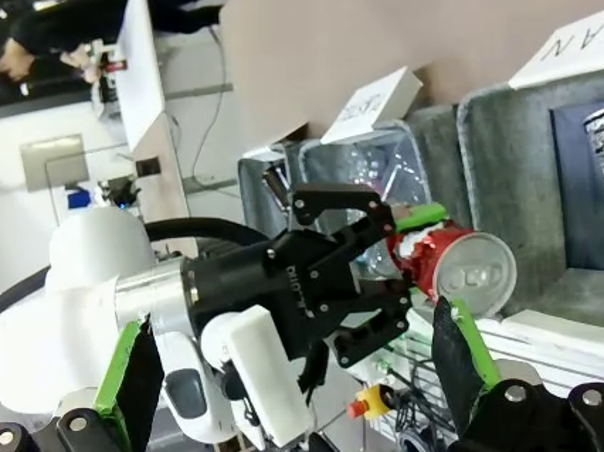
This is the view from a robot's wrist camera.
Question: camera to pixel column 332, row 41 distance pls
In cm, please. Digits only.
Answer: 78.4

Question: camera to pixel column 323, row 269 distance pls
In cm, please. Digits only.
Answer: 33.7

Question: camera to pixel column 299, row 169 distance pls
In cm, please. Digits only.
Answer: 82.5

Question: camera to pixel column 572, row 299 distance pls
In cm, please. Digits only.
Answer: 46.1

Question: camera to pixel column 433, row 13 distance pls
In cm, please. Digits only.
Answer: 57.0

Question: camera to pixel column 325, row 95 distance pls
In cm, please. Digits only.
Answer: 85.0

